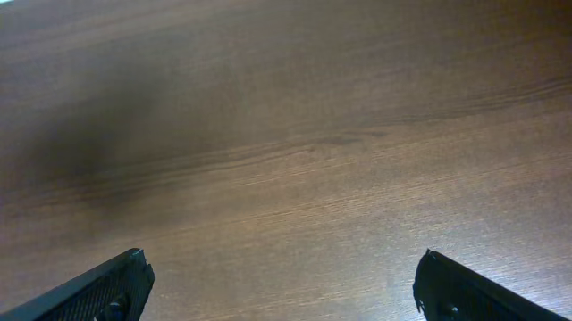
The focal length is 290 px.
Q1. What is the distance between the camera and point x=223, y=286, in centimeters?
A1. 34.3

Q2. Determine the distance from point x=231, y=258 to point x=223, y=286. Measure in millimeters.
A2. 33

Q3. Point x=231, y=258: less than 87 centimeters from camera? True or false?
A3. true

